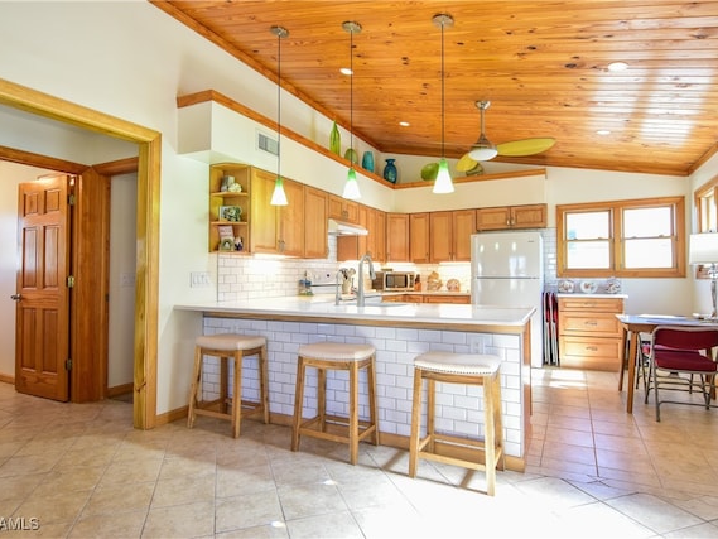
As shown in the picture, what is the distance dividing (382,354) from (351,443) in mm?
600

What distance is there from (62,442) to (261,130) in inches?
109

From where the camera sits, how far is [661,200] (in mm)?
5368

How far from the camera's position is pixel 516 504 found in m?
2.13

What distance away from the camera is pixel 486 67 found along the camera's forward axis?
10.8 feet

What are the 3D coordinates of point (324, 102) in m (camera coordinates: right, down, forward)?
(-0.40, -1.96, 5.05)

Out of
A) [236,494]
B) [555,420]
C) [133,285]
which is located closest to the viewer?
[236,494]

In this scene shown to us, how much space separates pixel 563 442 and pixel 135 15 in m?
4.22

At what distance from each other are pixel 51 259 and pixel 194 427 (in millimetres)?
2210

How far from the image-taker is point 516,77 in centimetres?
337

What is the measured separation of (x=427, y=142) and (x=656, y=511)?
195 inches

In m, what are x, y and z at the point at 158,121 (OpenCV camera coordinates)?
(-1.51, -1.11, 3.22)

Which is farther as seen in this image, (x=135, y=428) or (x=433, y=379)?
(x=135, y=428)

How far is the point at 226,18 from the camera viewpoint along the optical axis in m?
3.42

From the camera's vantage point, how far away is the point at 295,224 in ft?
13.9

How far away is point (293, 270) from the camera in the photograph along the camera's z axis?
15.5 feet

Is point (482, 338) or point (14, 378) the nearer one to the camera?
point (482, 338)

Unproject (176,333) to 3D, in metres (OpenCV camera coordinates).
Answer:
(-1.44, 0.51, 3.38)

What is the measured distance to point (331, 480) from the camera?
7.77 ft

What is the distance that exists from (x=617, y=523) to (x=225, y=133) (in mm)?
3420

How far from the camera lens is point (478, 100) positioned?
4003 mm

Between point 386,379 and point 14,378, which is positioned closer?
point 386,379

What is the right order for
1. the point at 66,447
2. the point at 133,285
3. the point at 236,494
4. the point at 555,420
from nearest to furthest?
the point at 236,494 < the point at 66,447 < the point at 555,420 < the point at 133,285
